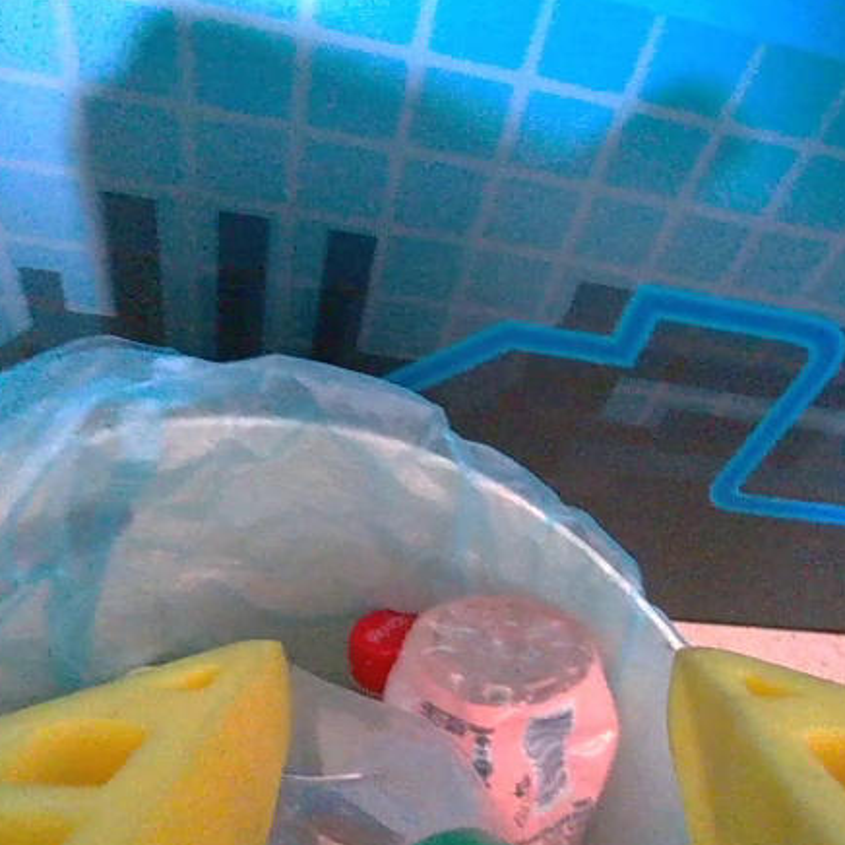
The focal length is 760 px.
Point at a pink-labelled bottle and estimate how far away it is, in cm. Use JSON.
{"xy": [516, 700], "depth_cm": 19.9}
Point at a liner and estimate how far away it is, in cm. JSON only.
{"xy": [235, 506], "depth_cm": 24.3}
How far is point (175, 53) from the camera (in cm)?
24.9
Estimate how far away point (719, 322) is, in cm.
34.8
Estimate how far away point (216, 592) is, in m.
0.275
